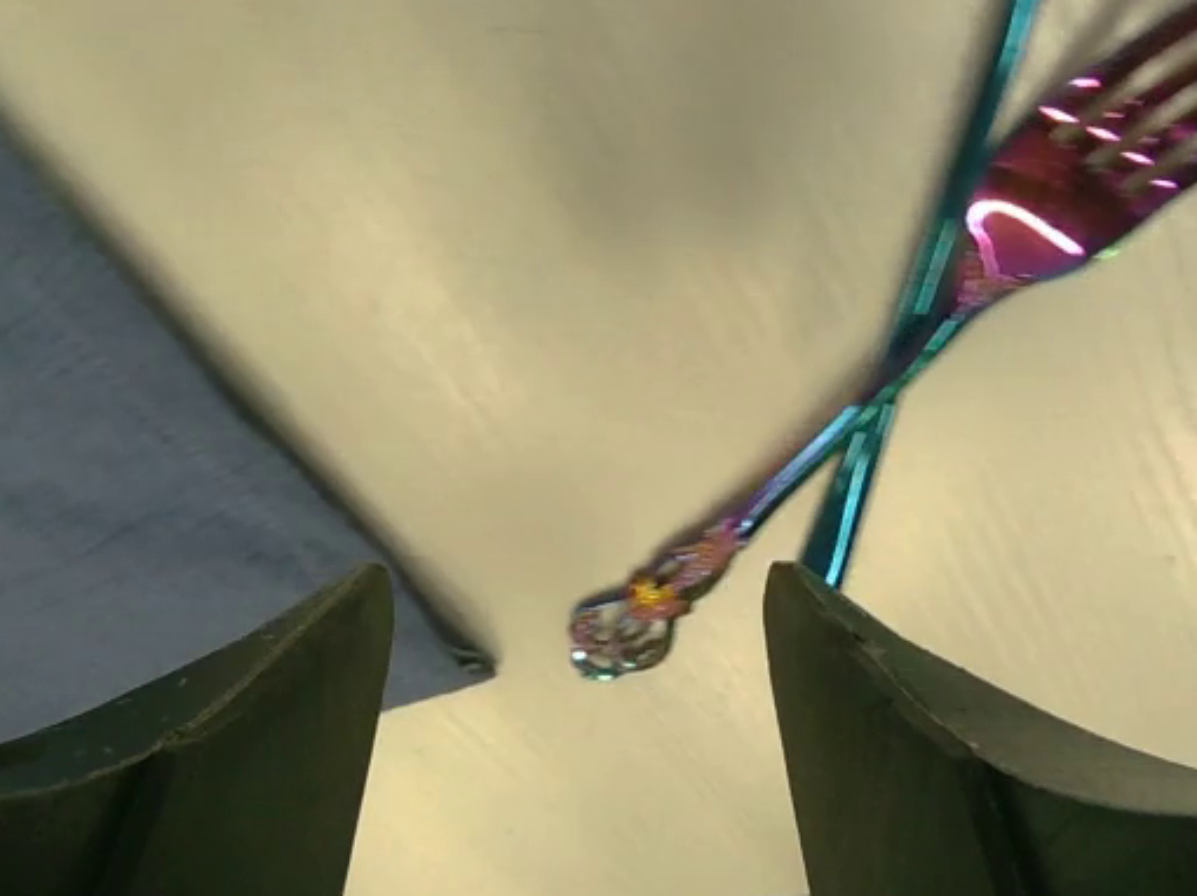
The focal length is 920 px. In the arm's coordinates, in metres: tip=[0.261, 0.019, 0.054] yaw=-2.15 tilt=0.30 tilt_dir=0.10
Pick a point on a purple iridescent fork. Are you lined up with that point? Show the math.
Purple iridescent fork: pixel (1144, 125)
Spot straight below the gripper: (623, 412)
Error right in the image ≈ 0.077 m
Error up in the image ≈ 0.065 m
Image right, in the arm's axes = (cos(yaw), sin(yaw)) = (cos(-2.15), sin(-2.15)) = (-0.547, -0.837)
Image up, in the arm's axes = (-sin(yaw), cos(yaw)) = (0.837, -0.547)
Move = error right × image right + error up × image up = 0.077 × (-0.547, -0.837) + 0.065 × (0.837, -0.547) = (0.012, -0.100) m
Goal = tip + move = (0.261, 0.019) + (0.012, -0.100) = (0.273, -0.081) m
Distance to move = √(0.012² + (-0.100)²) = 0.101 m
Lined up (within 0.02 m)? 0.101 ≥ 0.02, so no
